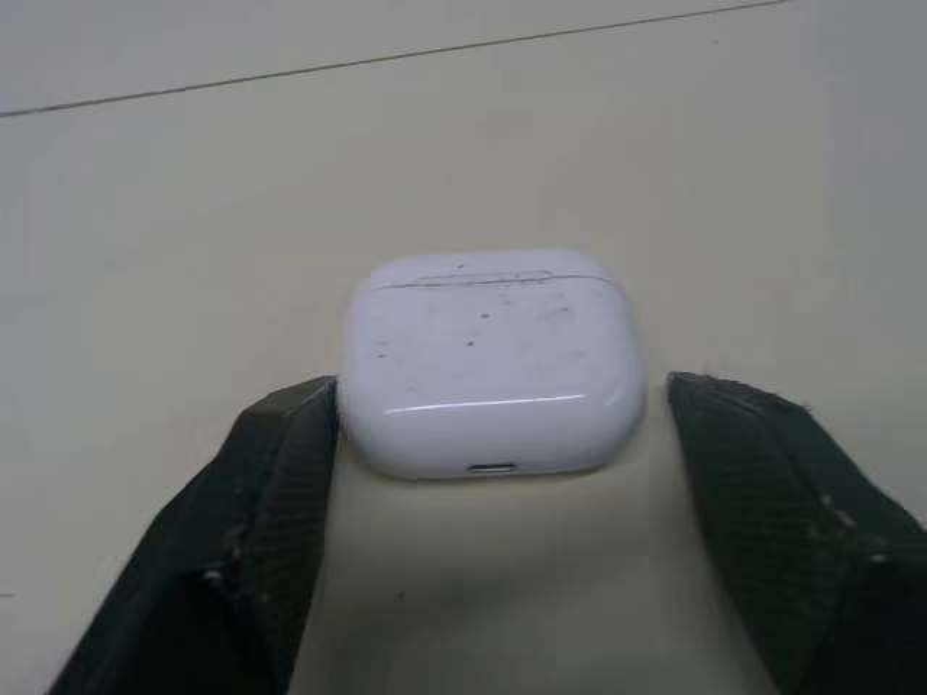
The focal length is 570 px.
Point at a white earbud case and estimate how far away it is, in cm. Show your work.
Pixel: (493, 380)
Edge pixels: (339, 371), (640, 356)
Apparent span = sqrt((640 - 339)**2 + (371 - 356)**2) = 301 px
Physical span ~ 5.0 cm
Distance = focal length * physical span / apparent span = 570 * 5.0 / 301 = 9.5 cm
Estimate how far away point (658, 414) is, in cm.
10.5
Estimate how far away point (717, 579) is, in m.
0.086
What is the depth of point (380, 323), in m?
0.099
